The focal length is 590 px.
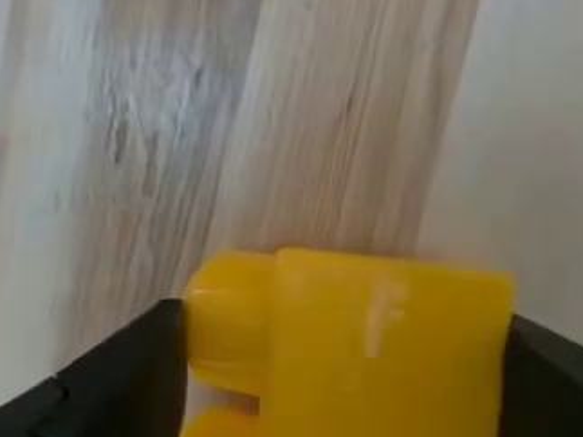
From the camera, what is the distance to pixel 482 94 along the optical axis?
0.368 feet

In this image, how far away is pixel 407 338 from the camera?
3.55 inches

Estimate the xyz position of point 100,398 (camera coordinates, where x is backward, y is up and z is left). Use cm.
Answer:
(-6.6, -2.1, 2.2)

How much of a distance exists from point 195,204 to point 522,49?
0.069m

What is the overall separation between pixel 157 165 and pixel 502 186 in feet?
0.223

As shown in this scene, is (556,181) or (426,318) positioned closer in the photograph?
(426,318)

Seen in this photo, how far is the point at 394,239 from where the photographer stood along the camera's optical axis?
0.117 meters

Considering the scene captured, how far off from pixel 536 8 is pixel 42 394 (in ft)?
0.342

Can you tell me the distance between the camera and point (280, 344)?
0.092 m

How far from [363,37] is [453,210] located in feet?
0.124

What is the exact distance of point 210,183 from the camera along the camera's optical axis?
11.6cm

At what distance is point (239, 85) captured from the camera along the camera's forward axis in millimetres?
113

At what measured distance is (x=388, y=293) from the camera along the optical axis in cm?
9.1

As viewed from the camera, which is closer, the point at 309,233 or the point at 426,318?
the point at 426,318

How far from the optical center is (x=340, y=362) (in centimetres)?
9.0

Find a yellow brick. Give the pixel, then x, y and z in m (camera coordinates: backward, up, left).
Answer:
(374, 383), at (-0.090, -0.025, -0.013)

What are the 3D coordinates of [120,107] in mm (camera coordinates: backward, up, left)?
(-115, 22, 34)

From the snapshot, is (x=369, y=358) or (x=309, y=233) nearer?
(x=369, y=358)
